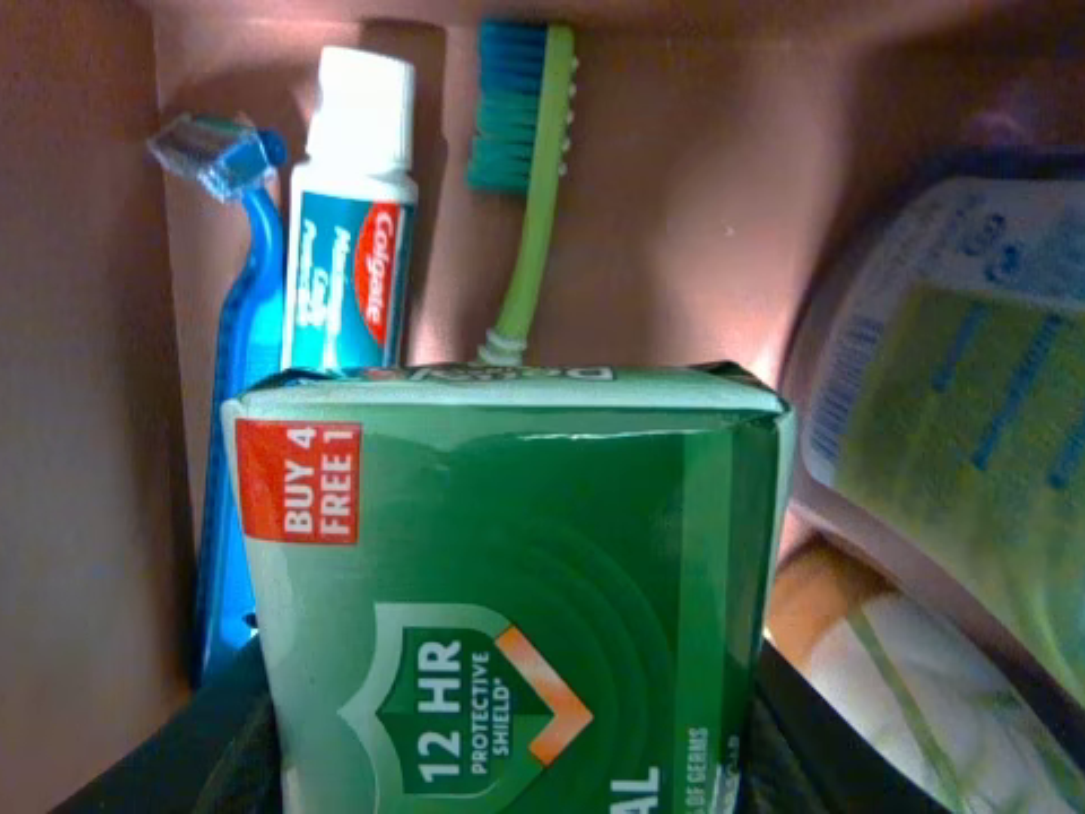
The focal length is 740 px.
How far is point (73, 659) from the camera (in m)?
0.110
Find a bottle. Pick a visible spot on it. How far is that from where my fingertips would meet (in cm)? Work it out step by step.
Where the fingertips would meet: at (513, 673), depth ≈ 9.5 cm
Bottle: at (353, 188), depth ≈ 12.2 cm
Ahead = object depth - fingertip depth = 12.2 - 9.5 = 2.7 cm
Right of the fingertips ≈ -2.7 cm
Down from the fingertips ≈ -7.1 cm
Straight-line distance = √(ahead² + right² + down²) = √(2.7² + (-2.7)² + (-7.1)²) = 8.1 cm
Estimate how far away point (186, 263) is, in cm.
14.2
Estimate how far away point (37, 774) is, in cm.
10.2
